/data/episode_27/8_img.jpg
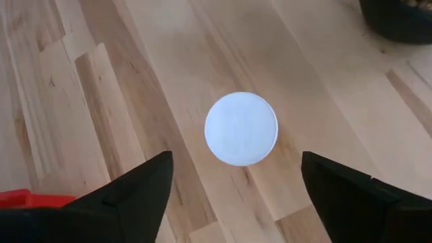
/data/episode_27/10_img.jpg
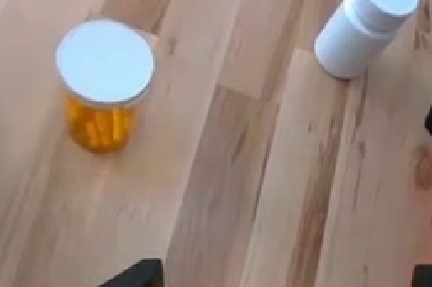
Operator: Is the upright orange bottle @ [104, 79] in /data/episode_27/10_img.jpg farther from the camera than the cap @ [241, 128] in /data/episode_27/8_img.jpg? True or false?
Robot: true
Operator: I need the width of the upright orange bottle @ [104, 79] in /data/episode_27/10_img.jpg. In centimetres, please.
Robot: 3.8 centimeters
